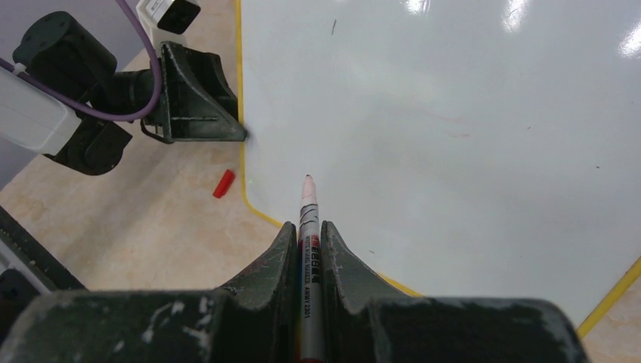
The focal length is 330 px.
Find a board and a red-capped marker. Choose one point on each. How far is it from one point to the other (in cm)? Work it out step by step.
Board: at (450, 107), depth ≈ 22.9 cm
Red-capped marker: at (227, 178), depth ≈ 44.9 cm
Offset across the image ≈ 22.4 cm
Depth offset = 44.9 − 22.9 = 22.0 cm
Distance = √(offset across the image² + depth offset²) = √(22.4² + 22.0²) = 31.4 cm
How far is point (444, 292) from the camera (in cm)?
29.8
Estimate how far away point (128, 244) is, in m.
0.444
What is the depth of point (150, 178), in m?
0.489
